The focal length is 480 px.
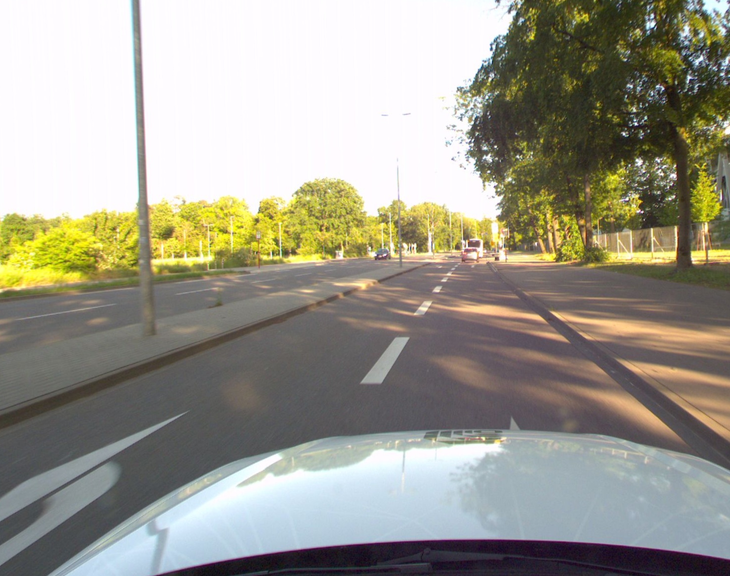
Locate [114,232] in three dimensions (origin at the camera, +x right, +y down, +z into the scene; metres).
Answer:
(-16.91, -4.05, 37.65)

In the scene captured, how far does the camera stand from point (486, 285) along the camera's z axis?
63.2ft

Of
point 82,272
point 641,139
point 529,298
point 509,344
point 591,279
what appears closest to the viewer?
point 509,344

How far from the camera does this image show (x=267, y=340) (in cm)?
877

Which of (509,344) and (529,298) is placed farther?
(529,298)

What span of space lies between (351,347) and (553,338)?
3.32m

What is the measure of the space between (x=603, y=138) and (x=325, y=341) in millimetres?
13130

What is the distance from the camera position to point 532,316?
10117 mm

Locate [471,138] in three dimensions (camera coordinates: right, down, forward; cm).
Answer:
(364, -495, 1549)

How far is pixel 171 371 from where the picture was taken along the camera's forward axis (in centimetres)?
687

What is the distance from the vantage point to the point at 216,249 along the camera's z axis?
53.7m

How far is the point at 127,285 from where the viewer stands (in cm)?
2301

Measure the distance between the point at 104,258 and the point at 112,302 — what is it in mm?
20544

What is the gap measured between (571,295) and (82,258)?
2866cm

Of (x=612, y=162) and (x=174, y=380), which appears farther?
(x=612, y=162)

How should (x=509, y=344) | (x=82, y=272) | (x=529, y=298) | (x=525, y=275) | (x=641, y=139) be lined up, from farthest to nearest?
(x=82, y=272) > (x=525, y=275) > (x=641, y=139) > (x=529, y=298) > (x=509, y=344)

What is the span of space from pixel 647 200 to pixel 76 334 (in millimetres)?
64661

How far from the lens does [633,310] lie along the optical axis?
8979 millimetres

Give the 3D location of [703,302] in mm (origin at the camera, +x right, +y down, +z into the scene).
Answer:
(7166, 342, 9064)

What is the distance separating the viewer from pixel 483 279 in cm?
2315

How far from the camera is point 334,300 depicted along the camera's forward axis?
48.9 feet

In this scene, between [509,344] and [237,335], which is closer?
[509,344]

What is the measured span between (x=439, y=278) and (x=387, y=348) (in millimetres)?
17315
